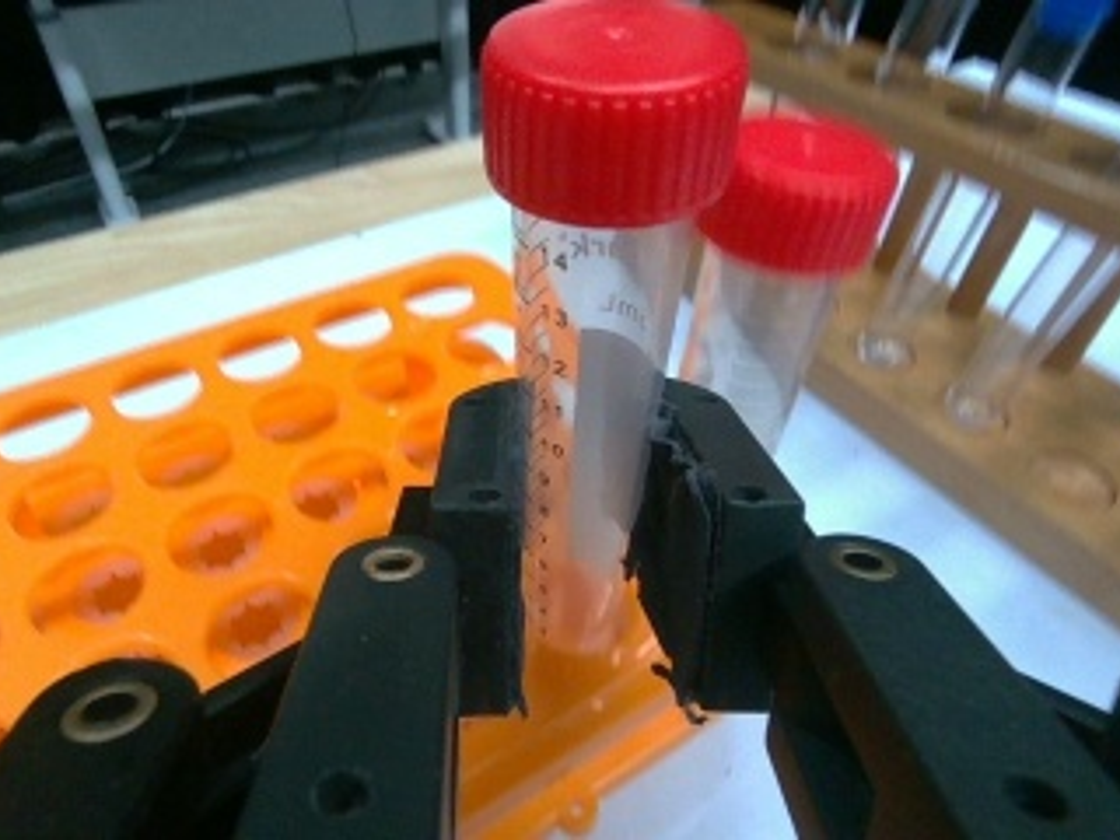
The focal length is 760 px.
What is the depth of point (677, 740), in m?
0.139
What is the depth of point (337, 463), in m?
0.147
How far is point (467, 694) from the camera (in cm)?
8.2
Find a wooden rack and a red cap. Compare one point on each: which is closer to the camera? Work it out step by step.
Wooden rack: at (1100, 481), depth ≈ 19.0 cm
Red cap: at (610, 75), depth ≈ 4.7 cm
Depths: 4.7 < 19.0
Closer: red cap
